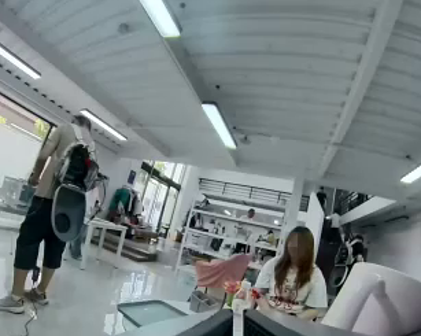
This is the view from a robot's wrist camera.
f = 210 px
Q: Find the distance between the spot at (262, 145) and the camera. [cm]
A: 391.0 cm
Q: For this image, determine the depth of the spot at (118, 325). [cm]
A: 150.3 cm
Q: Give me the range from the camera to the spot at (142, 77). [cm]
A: 294.5 cm
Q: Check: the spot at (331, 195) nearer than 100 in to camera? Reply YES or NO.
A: NO
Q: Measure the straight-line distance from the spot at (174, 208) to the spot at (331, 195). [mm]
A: 4440 mm
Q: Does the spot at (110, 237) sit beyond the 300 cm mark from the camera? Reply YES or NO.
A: YES
